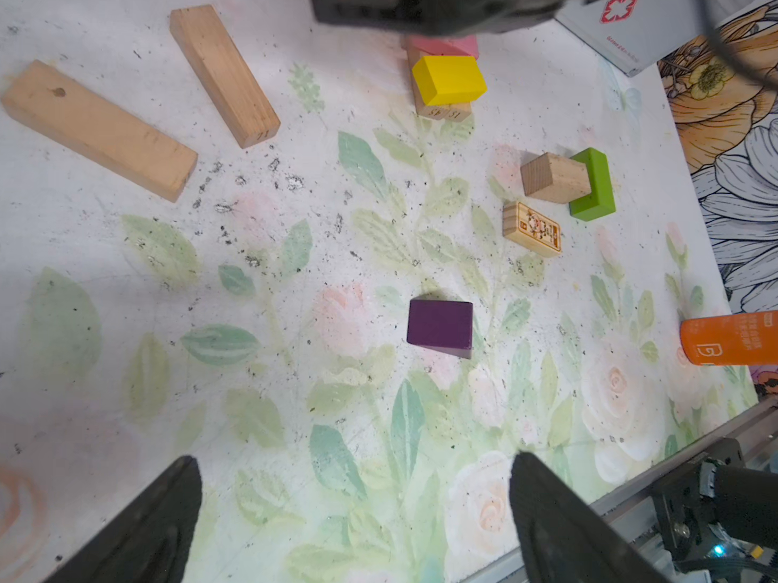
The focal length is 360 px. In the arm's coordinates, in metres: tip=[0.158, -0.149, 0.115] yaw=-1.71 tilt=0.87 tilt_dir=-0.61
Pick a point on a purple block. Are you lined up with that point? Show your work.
Purple block: pixel (438, 327)
Where the gripper would land if lowered straight down: (255, 435)
Offset right in the picture ≈ 0.111 m
Offset up in the picture ≈ 0.057 m
Picture right, in the arm's axes = (cos(yaw), sin(yaw)) = (cos(-1.71), sin(-1.71)) = (-0.139, -0.990)
Picture up, in the arm's axes = (-sin(yaw), cos(yaw)) = (0.990, -0.139)
Move = offset right · picture right + offset up · picture up = 0.111 · (-0.139, -0.990) + 0.057 · (0.990, -0.139) = (0.041, -0.118) m
Goal = tip + move = (0.158, -0.149) + (0.041, -0.118) = (0.199, -0.267) m
Length of the move = √(0.041² + (-0.118)²) = 0.125 m
Lined up (within 0.02 m)? 0.125 ≥ 0.02, so no
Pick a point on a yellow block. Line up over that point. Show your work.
Yellow block: pixel (448, 80)
Where the gripper would land if lowered straight down: (255, 435)
Offset right in the picture ≈ 0.122 m
Offset up in the picture ≈ 0.233 m
Picture right, in the arm's axes = (cos(yaw), sin(yaw)) = (cos(-1.71), sin(-1.71)) = (-0.139, -0.990)
Picture up, in the arm's axes = (-sin(yaw), cos(yaw)) = (0.990, -0.139)
Move = offset right · picture right + offset up · picture up = 0.122 · (-0.139, -0.990) + 0.233 · (0.990, -0.139) = (0.214, -0.153) m
Goal = tip + move = (0.158, -0.149) + (0.214, -0.153) = (0.372, -0.302) m
Length of the move = √(0.214² + (-0.153)²) = 0.263 m
Lined up to begin with (within 0.02 m)? 0.263 ≥ 0.02, so no
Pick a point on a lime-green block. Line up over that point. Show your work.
Lime-green block: pixel (598, 184)
Where the gripper would land if lowered straight down: (255, 435)
Offset right in the picture ≈ 0.312 m
Offset up in the picture ≈ 0.199 m
Picture right, in the arm's axes = (cos(yaw), sin(yaw)) = (cos(-1.71), sin(-1.71)) = (-0.139, -0.990)
Picture up, in the arm's axes = (-sin(yaw), cos(yaw)) = (0.990, -0.139)
Move = offset right · picture right + offset up · picture up = 0.312 · (-0.139, -0.990) + 0.199 · (0.990, -0.139) = (0.154, -0.337) m
Goal = tip + move = (0.158, -0.149) + (0.154, -0.337) = (0.312, -0.486) m
Length of the move = √(0.154² + (-0.337)²) = 0.371 m
Lined up to begin with (within 0.02 m)? 0.371 ≥ 0.02, so no
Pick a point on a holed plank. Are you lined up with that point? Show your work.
Holed plank: pixel (99, 128)
Where the gripper would land if lowered straight down: (255, 435)
Offset right in the picture ≈ -0.086 m
Offset up in the picture ≈ 0.131 m
Picture right, in the arm's axes = (cos(yaw), sin(yaw)) = (cos(-1.71), sin(-1.71)) = (-0.139, -0.990)
Picture up, in the arm's axes = (-sin(yaw), cos(yaw)) = (0.990, -0.139)
Move = offset right · picture right + offset up · picture up = -0.086 · (-0.139, -0.990) + 0.131 · (0.990, -0.139) = (0.142, 0.067) m
Goal = tip + move = (0.158, -0.149) + (0.142, 0.067) = (0.300, -0.082) m
Length of the move = √(0.142² + 0.067²) = 0.157 m
Lined up (within 0.02 m)? 0.157 ≥ 0.02, so no
